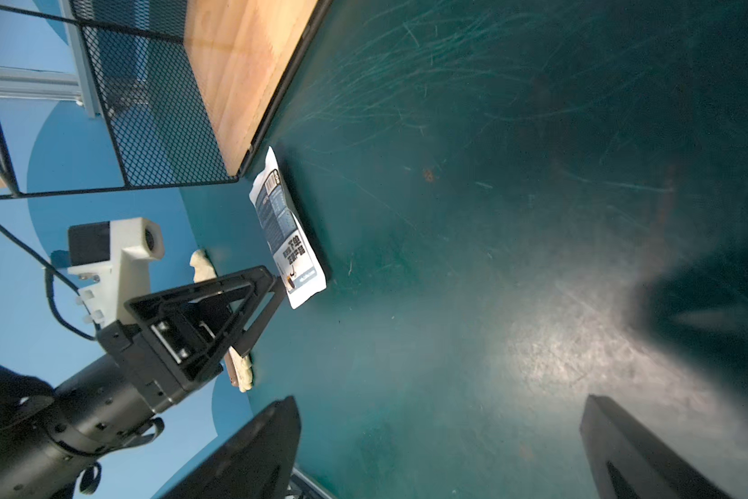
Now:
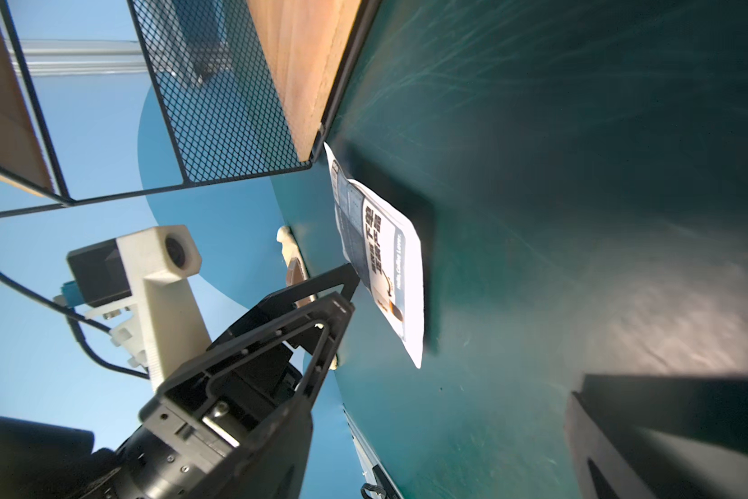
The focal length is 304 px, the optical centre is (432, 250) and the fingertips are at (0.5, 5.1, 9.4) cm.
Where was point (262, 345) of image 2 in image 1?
[206, 290]
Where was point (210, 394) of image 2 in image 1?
[161, 311]
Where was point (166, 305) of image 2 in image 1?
[131, 274]
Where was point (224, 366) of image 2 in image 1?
[175, 296]
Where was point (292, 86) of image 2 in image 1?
[227, 118]
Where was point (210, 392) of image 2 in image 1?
[161, 310]
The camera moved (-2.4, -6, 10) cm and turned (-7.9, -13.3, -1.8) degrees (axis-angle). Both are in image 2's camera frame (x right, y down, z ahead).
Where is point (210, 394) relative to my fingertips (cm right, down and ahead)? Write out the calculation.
Match in image 1: (161, 311)
Lens distortion: small
With the camera's turn undone = (161, 311) rotated by (7.9, 13.3, 1.8) degrees = (269, 256)
Disparity in y = 256 - 394 = -138 px
Pixels from centre = 256 - 250 = 6 px
Depth = (focal length · move down - pixels from centre · move ahead) / disparity = (304 · (-6) - 6 · 10) / (-138) = (-1824 - 60) / (-138) = -1884 / (-138) = 13.7 cm
Right of the camera ≈ -10.1 cm
Down from the camera ≈ 6.0 cm
Offset = (right, down, depth) - fingertips = (-10.1, 6.0, 13.7) - (0.5, 5.1, 9.4) = (-10.6, 0.9, 4.3) cm
Is that point where the fingertips would close? no
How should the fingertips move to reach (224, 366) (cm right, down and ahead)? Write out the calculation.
Match in image 1: (175, 296)
Lens distortion: small
With the camera's turn undone = (175, 296) rotated by (7.9, 13.3, 1.8) degrees = (279, 244)
Disparity in y = 244 - 366 = -122 px
Pixels from centre = 244 - 250 = -6 px
Depth = (focal length · move down - pixels from centre · move ahead) / disparity = (304 · (-6) - (-6) · 10) / (-122) = (-1824 - (-60)) / (-122) = -1764 / (-122) = 14.5 cm
Right of the camera ≈ -10.0 cm
Down from the camera ≈ 5.1 cm
Offset = (right, down, depth) - fingertips = (-10.0, 5.1, 14.5) - (0.5, 5.1, 9.4) = (-10.5, 0.0, 5.1) cm
Is that point where the fingertips would close? no
